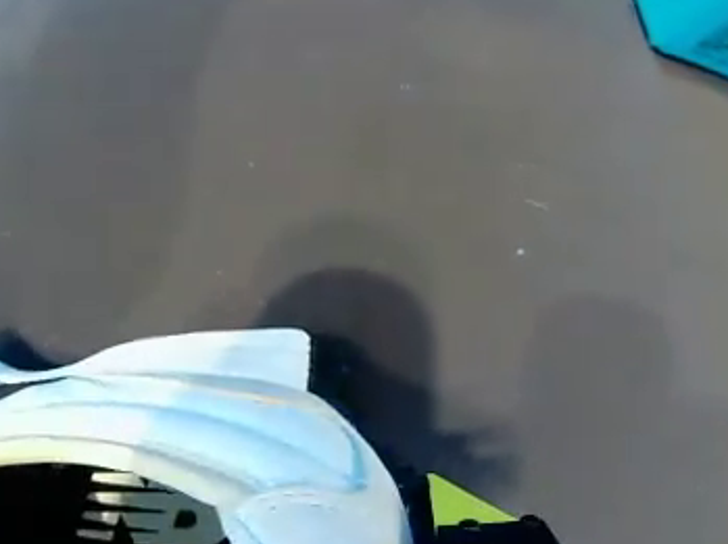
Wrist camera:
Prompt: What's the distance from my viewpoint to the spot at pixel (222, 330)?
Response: 0.164 meters

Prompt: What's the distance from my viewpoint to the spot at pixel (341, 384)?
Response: 0.164 meters

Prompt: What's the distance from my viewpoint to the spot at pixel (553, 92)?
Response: 0.177 meters

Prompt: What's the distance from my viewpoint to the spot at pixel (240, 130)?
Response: 0.171 meters

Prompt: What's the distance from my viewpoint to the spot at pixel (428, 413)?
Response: 0.164 meters

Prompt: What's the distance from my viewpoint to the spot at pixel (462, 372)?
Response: 0.166 meters

